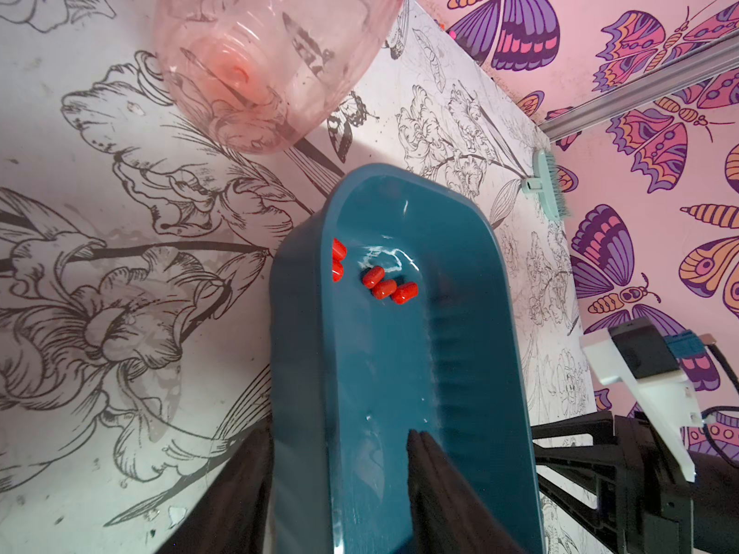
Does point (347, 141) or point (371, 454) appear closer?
point (371, 454)

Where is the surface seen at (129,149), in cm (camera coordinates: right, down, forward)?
(-10.3, -5.1, 12.4)

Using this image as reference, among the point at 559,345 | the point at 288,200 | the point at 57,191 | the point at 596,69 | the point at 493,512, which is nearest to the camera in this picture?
the point at 57,191

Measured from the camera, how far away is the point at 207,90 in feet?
0.495

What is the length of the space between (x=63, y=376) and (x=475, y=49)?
1.824 feet

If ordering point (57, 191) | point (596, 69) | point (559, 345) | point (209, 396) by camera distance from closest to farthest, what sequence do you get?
point (57, 191) < point (209, 396) < point (559, 345) < point (596, 69)

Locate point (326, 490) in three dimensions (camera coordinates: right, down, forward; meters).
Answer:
(-0.015, 0.066, 0.102)

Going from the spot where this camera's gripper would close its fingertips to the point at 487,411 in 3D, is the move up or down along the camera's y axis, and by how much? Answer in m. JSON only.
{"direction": "down", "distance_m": 0.033}

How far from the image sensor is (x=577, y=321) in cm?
60.5

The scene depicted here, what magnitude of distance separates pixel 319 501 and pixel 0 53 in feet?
0.613

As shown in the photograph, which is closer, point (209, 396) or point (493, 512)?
point (209, 396)

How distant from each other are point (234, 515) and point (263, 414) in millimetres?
98

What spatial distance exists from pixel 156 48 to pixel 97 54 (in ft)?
0.084

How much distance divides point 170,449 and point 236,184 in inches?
4.65

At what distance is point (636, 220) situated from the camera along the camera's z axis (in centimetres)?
60.7

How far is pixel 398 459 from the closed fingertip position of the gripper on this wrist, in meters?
0.132

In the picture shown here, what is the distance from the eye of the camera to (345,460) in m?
0.178

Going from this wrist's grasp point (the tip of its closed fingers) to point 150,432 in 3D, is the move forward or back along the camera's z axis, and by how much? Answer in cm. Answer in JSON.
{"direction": "forward", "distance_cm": 2.1}

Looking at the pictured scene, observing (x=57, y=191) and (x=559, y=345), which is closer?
(x=57, y=191)

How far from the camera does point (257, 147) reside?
16.9cm

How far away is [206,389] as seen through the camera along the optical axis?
13.3 cm

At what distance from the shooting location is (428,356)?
242mm

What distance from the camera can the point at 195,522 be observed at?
0.056 m

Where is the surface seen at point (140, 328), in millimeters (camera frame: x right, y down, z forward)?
(-94, 20, 119)

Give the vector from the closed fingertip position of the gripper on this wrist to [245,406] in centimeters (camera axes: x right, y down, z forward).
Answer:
(-5.1, 0.9, 4.9)

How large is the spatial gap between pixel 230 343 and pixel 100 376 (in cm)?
5.0

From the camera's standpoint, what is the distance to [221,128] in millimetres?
154
